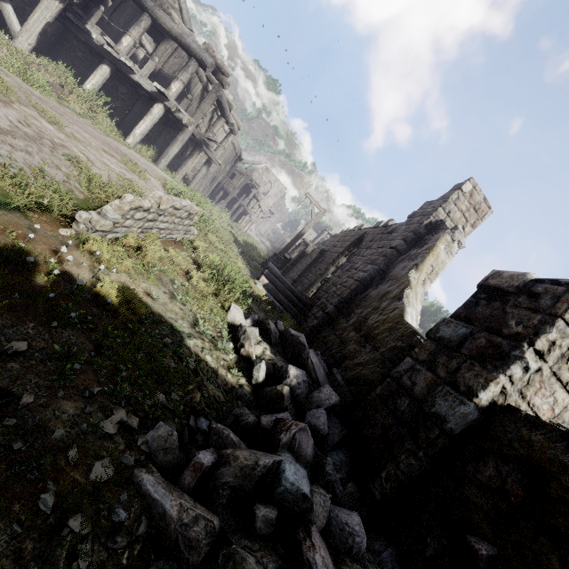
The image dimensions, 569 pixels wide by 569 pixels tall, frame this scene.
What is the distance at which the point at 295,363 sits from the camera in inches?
215

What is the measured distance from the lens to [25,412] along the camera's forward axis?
185 cm

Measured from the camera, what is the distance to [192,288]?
507 centimetres

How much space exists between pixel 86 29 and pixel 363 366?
49.2ft

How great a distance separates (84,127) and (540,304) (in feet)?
32.8

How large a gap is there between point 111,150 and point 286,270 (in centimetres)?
1589

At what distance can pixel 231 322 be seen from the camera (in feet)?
17.4

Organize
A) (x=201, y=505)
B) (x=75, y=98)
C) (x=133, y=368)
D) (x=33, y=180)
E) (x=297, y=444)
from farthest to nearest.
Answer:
(x=75, y=98), (x=33, y=180), (x=297, y=444), (x=133, y=368), (x=201, y=505)

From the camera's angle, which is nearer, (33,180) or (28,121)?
(33,180)

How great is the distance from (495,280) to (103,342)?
199 inches

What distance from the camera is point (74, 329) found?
102 inches

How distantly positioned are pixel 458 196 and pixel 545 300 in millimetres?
6148

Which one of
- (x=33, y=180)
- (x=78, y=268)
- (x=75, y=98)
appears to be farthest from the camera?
(x=75, y=98)

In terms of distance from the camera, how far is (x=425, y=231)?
8.52 meters

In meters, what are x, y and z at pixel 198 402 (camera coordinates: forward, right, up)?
(3.13, -0.94, -1.30)

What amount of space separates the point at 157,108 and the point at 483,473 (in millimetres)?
13943

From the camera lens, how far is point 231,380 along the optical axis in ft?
13.0

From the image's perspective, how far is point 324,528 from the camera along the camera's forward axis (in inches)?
98.3

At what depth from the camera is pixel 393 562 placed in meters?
2.85

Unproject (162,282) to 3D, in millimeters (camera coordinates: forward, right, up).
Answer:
(4570, -1964, 36)

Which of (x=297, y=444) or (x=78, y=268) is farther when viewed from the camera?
(x=78, y=268)

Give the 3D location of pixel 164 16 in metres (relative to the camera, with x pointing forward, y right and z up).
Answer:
(10.96, -4.64, 10.33)

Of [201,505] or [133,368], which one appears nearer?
[201,505]
